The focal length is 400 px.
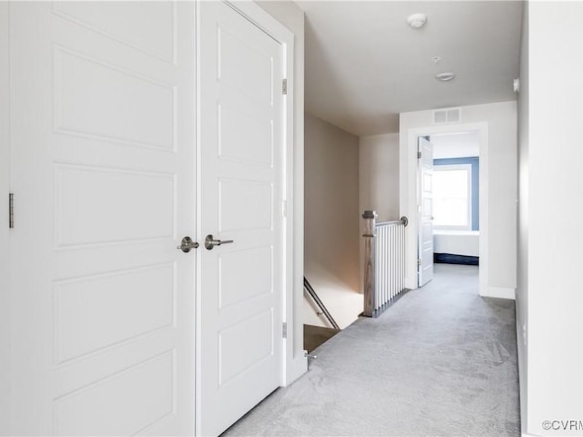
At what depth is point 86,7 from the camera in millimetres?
1308

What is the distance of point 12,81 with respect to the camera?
3.63 ft

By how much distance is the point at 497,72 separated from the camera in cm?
373

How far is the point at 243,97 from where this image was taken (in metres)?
2.07

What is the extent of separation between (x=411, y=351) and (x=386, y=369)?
420 millimetres

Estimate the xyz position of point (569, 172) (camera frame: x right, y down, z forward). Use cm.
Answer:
(112, -18, 164)

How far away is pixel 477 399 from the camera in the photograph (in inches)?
90.0

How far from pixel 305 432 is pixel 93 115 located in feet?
5.48

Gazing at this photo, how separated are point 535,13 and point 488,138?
3.41 meters

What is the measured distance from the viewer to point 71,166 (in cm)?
126

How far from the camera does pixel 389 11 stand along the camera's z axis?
2652 millimetres

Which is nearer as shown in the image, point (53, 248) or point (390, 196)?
point (53, 248)

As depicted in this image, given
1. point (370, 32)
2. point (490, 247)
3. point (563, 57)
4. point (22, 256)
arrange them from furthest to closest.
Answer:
point (490, 247), point (370, 32), point (563, 57), point (22, 256)

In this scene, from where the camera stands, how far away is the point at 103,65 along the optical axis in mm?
1363

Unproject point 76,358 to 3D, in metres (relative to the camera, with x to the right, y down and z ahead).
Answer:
(-0.69, 0.45, 1.28)

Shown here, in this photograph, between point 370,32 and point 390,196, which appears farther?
point 390,196

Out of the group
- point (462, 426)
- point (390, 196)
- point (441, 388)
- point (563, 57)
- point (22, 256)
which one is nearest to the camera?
point (22, 256)

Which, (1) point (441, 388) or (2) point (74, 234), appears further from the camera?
(1) point (441, 388)

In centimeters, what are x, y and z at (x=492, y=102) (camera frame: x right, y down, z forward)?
(234, -135, 475)

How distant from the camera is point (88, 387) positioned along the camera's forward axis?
4.35 feet

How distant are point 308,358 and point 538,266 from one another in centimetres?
168

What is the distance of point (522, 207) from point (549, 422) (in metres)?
1.33

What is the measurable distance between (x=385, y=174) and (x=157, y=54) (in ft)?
18.8
